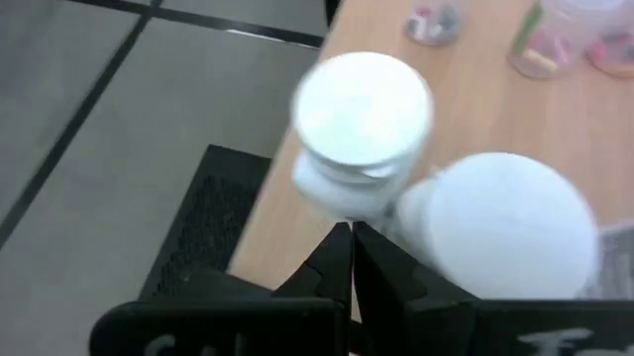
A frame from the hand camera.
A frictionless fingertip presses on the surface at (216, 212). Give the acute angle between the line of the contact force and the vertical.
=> around 1°
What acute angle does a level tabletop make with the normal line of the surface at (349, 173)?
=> around 6°
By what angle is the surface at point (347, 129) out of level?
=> around 4°
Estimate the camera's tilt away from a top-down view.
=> around 24°
